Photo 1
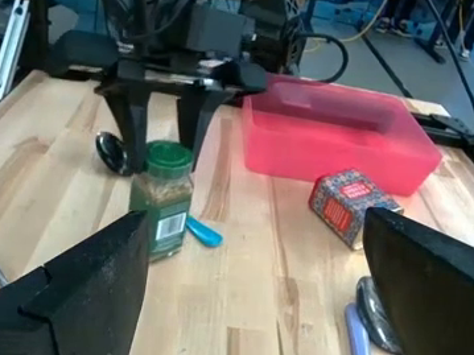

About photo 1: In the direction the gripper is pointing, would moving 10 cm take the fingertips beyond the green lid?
No
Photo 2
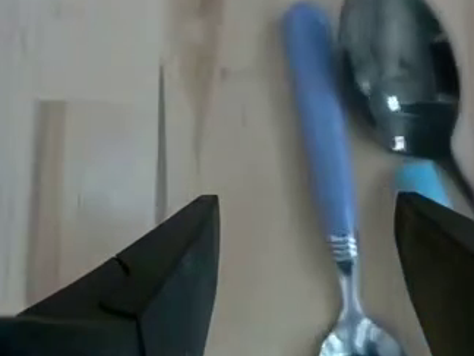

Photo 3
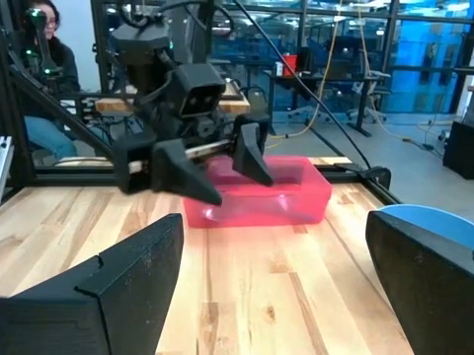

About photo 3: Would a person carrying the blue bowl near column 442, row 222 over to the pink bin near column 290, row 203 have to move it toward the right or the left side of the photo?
Left
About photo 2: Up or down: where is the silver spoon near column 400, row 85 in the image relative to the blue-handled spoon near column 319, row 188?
Up
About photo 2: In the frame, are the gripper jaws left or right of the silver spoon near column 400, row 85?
Left
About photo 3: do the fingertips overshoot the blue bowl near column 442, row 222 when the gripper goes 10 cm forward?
No
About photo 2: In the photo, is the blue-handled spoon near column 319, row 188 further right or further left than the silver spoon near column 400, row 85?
Left
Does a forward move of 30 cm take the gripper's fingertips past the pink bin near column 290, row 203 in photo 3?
No
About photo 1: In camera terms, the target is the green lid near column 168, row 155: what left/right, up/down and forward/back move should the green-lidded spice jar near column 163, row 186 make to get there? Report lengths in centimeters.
Right: 0.3 cm, up: 2.6 cm, forward: 1.0 cm
